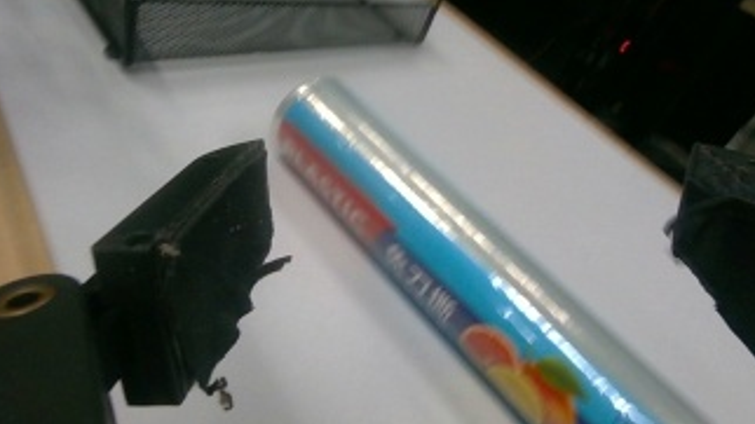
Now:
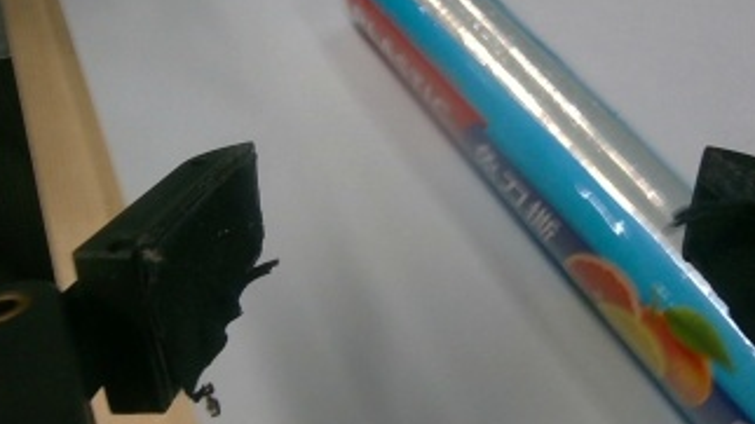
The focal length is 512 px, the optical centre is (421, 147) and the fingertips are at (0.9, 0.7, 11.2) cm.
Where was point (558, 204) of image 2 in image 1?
[455, 288]
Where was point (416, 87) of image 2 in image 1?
[335, 205]
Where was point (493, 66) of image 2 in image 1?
[400, 185]
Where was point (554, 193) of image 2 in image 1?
[452, 279]
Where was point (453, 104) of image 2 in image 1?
[368, 214]
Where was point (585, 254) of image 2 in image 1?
[477, 325]
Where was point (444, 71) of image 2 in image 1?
[361, 189]
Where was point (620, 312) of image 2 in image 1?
[503, 371]
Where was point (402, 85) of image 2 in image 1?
[321, 205]
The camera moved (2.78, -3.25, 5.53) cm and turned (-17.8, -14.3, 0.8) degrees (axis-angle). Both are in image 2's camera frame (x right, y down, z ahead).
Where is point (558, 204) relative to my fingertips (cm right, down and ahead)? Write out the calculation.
Match in image 1: (455, 288)
Lens distortion: small
Corrected for the turn = (455, 288) rotated by (17.8, 14.3, -0.8) degrees = (587, 126)
Shift in y = 126 - 204 = -78 px
Pixels from centre = 126 - 147 = -21 px
Depth = (focal length · move down - pixels from centre · move ahead) / shift = (512 · (-3.25) - (-21) · 5.53) / (-78) = (-1664 - (-116.13)) / (-78) = -1547.87 / (-78) = 19.8 cm
Right of the camera = (x - centre x) · depth / focal length = (558 - 421) · 19.8 / 512 = 5.3 cm
Down from the camera = (y - centre y) · depth / focal length = (204 - 147) · 19.8 / 512 = 2.2 cm
Offset = (right, down, depth) - fingertips = (5.3, 2.2, 19.8) - (0.9, 0.7, 11.2) = (4.4, 1.5, 8.6) cm
If I closed now, would that point be between the fingertips? no
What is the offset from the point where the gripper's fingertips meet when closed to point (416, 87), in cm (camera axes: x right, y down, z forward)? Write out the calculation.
Match in image 1: (335, 205)
Lens distortion: small
Corrected for the turn = (335, 205) rotated by (17.8, 14.3, -0.8) degrees = (464, 44)
Shift in x = 464 - 416 = 48 px
Pixels from centre = 464 - 421 = 43 px
Depth = (focal length · move right - pixels from centre · move ahead) / shift = (512 · 2.78 - 43 · 5.53) / 48 = (1423.36 - 237.79) / 48 = 1185.57 / 48 = 24.7 cm
Right of the camera = (x - centre x) · depth / focal length = (416 - 421) · 24.7 / 512 = -0.2 cm
Down from the camera = (y - centre y) · depth / focal length = (87 - 147) · 24.7 / 512 = -2.9 cm
Offset = (right, down, depth) - fingertips = (-0.2, -2.9, 24.7) - (0.9, 0.7, 11.2) = (-1.1, -3.6, 13.5) cm
If I closed now, would that point be between the fingertips? no
